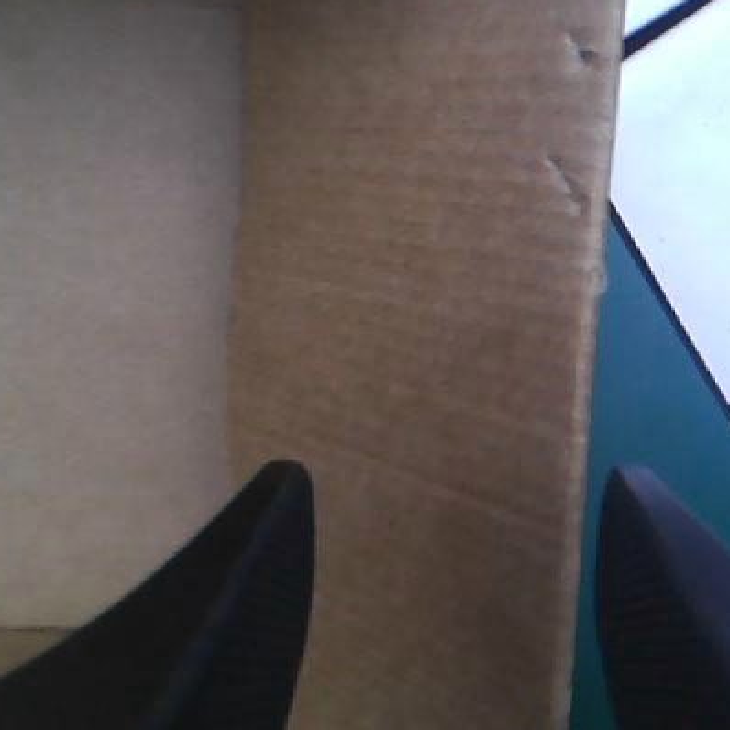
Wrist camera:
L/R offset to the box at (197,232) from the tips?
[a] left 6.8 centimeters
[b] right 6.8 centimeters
[a]
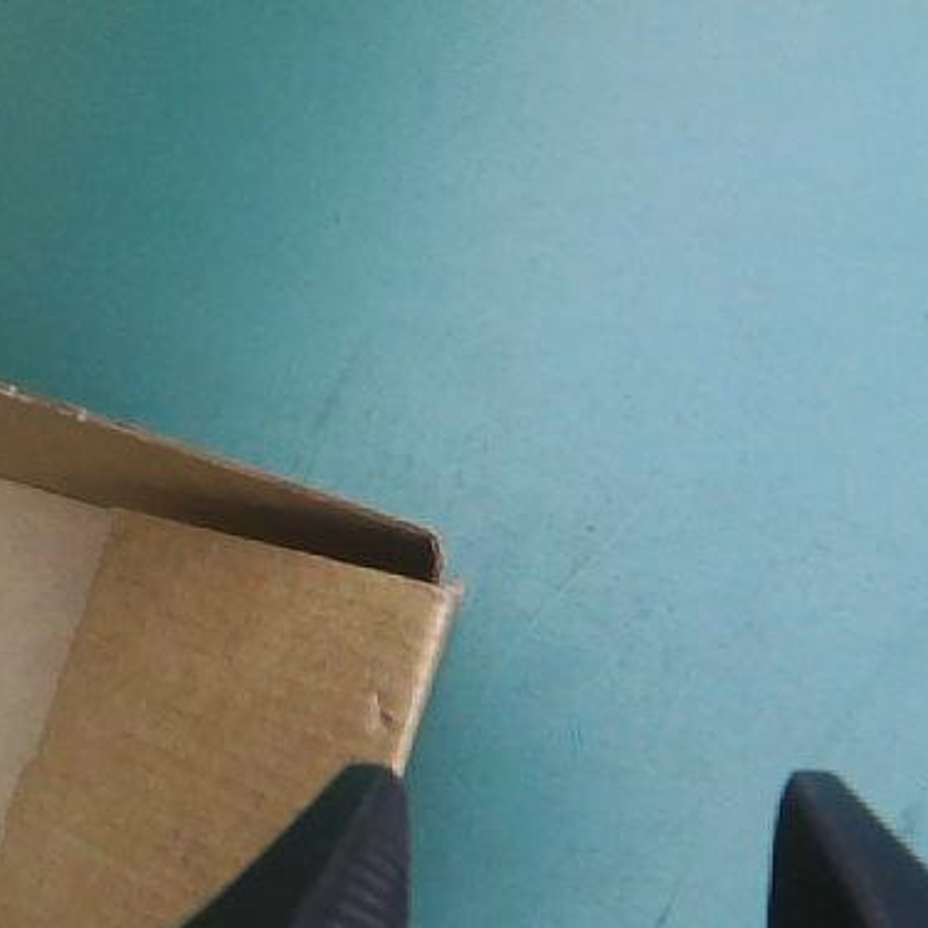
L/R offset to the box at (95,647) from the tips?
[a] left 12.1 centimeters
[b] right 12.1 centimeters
[a]
